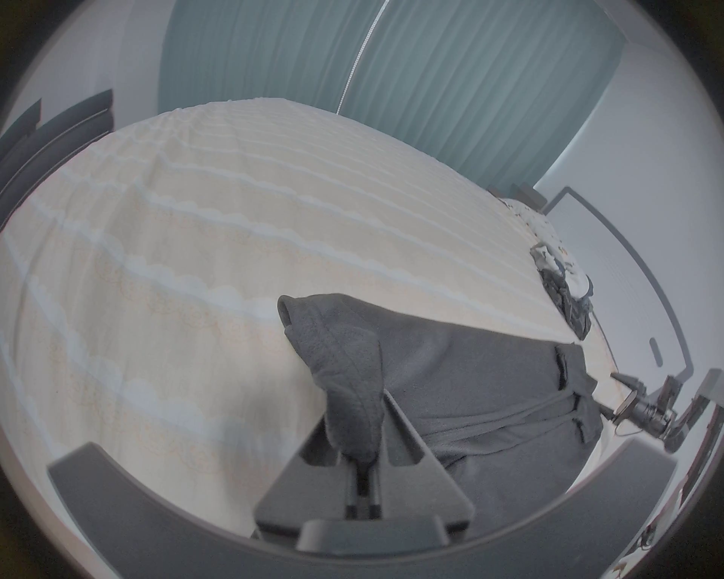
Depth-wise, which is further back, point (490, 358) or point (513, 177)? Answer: point (513, 177)
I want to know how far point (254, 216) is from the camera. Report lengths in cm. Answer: 16.6
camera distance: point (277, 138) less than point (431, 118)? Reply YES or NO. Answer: YES.
